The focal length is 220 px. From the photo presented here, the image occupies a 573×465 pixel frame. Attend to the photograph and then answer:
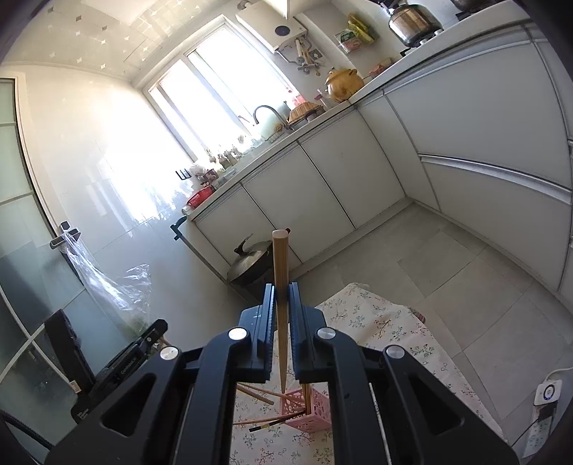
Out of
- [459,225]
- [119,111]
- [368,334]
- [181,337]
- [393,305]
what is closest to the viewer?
[368,334]

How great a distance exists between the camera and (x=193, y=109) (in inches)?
66.81

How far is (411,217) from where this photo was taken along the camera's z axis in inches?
47.64

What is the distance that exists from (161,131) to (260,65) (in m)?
1.048

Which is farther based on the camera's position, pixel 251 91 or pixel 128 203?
pixel 251 91

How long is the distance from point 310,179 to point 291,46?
1212 mm

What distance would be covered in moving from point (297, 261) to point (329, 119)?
2.961 ft

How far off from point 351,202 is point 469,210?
729 millimetres

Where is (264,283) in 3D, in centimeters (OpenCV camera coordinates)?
(-12.1, 27.6, 116.8)

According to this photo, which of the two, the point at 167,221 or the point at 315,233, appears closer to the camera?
the point at 167,221

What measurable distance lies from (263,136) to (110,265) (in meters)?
1.332

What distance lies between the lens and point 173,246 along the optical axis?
104.9cm

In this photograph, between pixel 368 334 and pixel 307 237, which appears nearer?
pixel 368 334

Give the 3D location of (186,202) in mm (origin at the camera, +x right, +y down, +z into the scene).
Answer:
(-685, -207, 1401)

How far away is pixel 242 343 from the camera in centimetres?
7.3

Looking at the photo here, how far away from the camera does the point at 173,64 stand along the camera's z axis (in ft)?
4.852

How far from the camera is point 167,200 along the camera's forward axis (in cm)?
121.0

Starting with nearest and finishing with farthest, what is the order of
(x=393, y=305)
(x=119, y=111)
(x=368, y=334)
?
(x=368, y=334) → (x=393, y=305) → (x=119, y=111)

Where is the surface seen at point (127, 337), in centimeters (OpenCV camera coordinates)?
(-39.8, 26.2, 40.0)

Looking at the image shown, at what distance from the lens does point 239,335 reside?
7.5cm

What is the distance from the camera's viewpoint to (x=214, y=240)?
137.5 centimetres

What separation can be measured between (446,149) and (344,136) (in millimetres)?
659

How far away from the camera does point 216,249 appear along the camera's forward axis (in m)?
1.395
